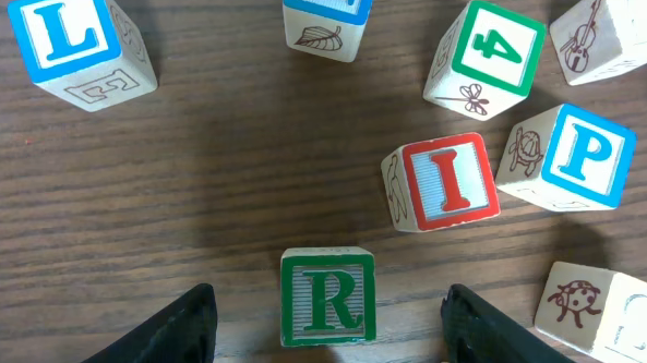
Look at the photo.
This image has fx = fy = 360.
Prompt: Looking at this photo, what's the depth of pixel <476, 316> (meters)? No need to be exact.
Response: 0.07 m

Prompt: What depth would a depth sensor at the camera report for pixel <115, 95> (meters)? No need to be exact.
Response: 0.14 m

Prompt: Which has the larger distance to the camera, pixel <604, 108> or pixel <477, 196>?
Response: Pixel <604, 108>

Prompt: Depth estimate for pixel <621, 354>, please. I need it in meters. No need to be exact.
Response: 0.11 m

